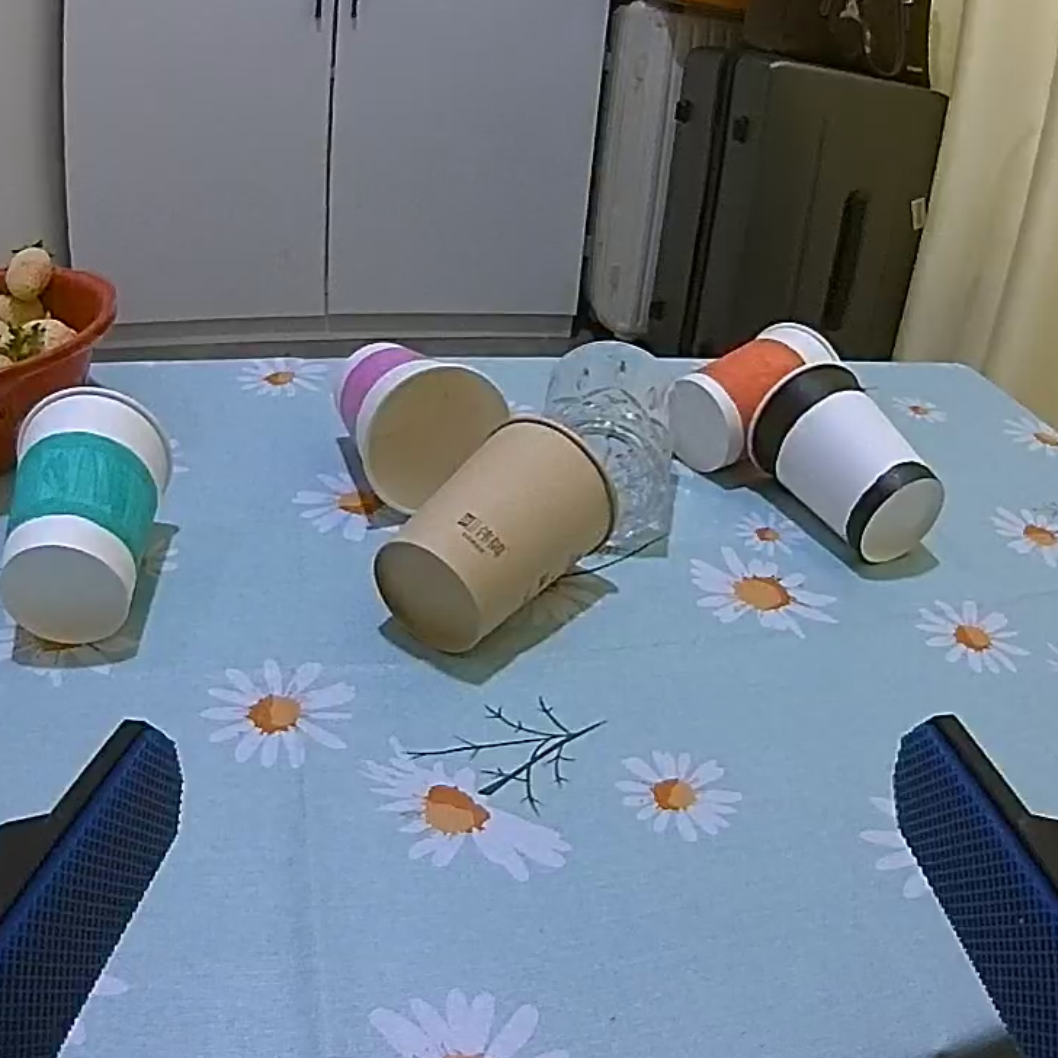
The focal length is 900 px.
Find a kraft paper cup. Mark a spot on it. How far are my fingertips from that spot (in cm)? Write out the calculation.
Where the fingertips would meet: at (541, 712), depth ≈ 13.1 cm
Kraft paper cup: at (519, 513), depth ≈ 34.5 cm
Ahead = object depth − fingertip depth = 34.5 − 13.1 = 21.4 cm
Right of the fingertips ≈ -0.9 cm
Down from the fingertips ≈ -2.1 cm
Total distance = √(ahead² + right² + down²) = √(21.4² + (-0.9)² + (-2.1)²) = 21.5 cm
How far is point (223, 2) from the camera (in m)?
1.360
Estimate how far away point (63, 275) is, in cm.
48.8
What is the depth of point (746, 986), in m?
0.227
